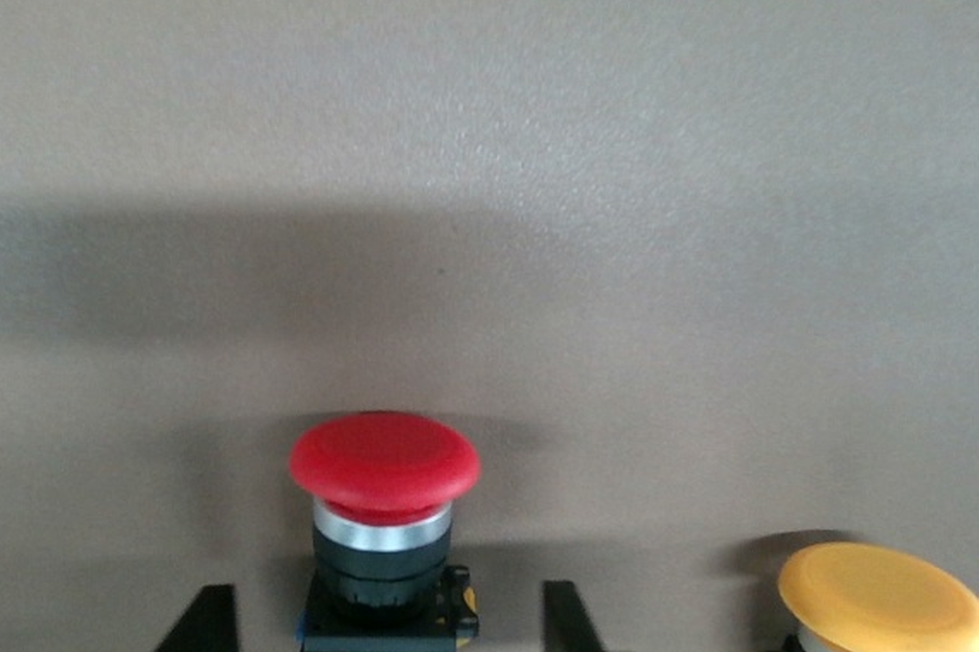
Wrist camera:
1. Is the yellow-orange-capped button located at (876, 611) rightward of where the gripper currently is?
Yes.
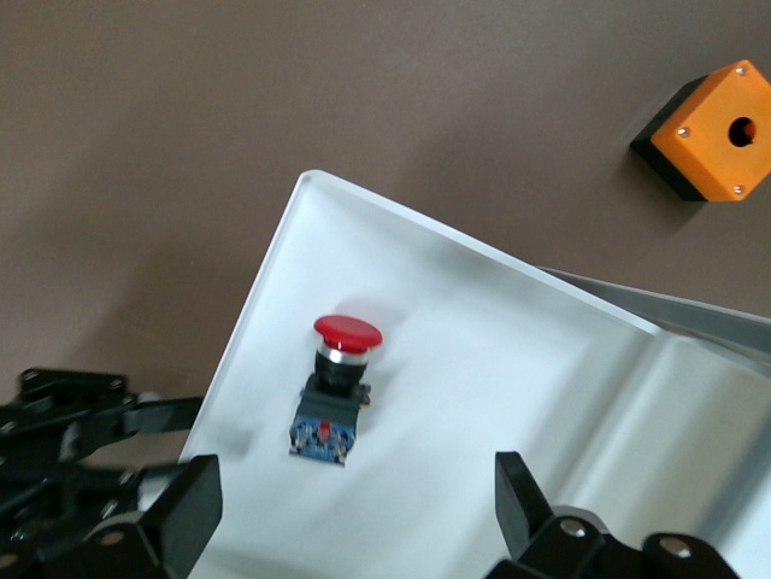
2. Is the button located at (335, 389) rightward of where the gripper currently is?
No.
